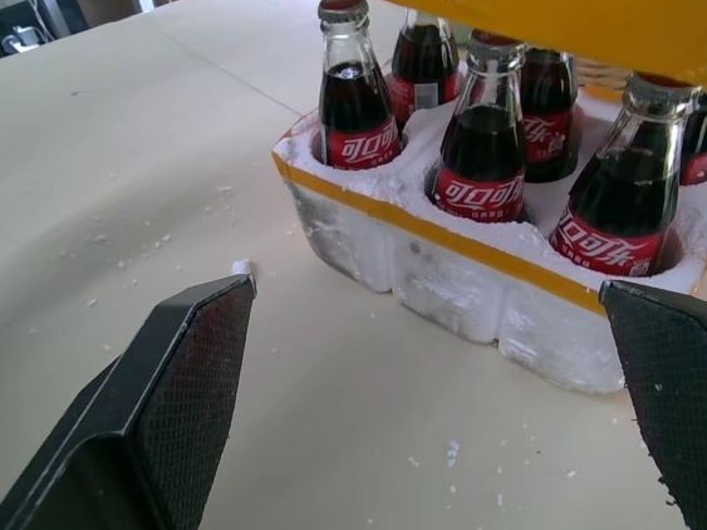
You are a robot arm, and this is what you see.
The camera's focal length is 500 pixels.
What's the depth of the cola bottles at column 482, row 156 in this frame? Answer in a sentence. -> From the lens, the cola bottles at column 482, row 156 are about 24.8 cm away.
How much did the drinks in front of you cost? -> Can't tell from the photo.
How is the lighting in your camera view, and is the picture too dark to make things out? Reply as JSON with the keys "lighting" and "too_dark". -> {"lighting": "fairly even, with soft shadows", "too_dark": false}
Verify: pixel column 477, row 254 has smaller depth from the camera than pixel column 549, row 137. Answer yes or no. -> Yes.
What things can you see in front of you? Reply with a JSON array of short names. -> ["glass bottles of dark drink with red labels", "white foam carrier with yellow trim", "pale tabletop", "white crumbs", "black gripper fingers"]
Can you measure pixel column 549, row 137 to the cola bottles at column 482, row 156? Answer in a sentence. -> distance from pixel column 549, row 137 to the cola bottles at column 482, row 156 is roughly 7.6 cm
